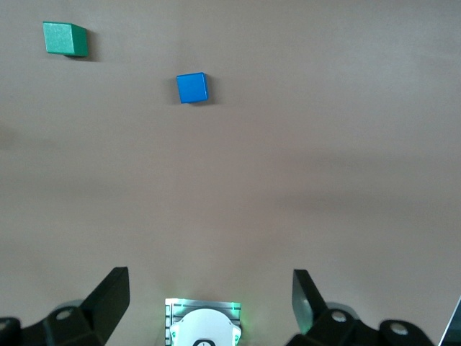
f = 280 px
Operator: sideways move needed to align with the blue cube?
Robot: 59 mm left.
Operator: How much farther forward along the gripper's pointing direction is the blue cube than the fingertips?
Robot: 368 mm.
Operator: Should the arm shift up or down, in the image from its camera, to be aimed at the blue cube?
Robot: Up.
